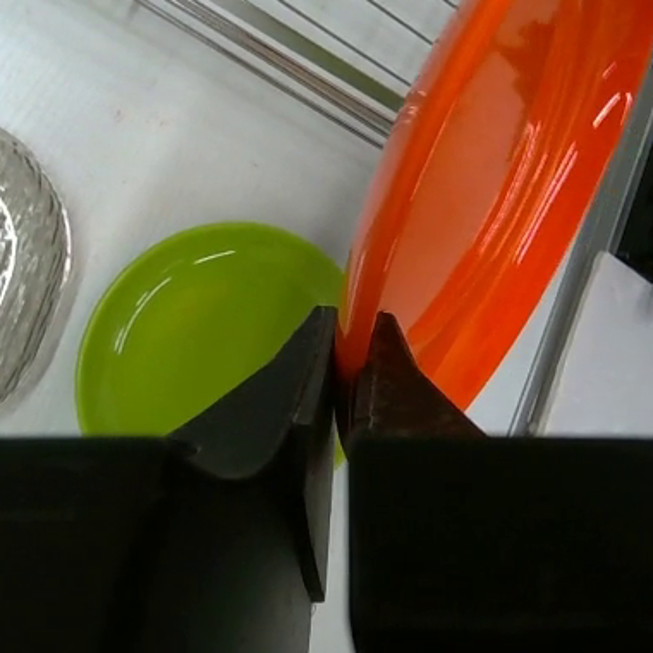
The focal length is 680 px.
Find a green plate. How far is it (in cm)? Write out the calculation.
Location: (208, 303)
Endpoints: (78, 404), (298, 237)
Apparent size = √((298 - 78)² + (404 - 237)²) = 276 px
Real size ≈ 13.1 cm
Depth = focal length × real size / apparent size = 680 × 13.1 / 276 = 32.3 cm
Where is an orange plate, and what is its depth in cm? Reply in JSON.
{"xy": [502, 141], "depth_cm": 18.3}
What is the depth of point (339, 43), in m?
0.39
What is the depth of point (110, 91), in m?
0.33
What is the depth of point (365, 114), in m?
0.40
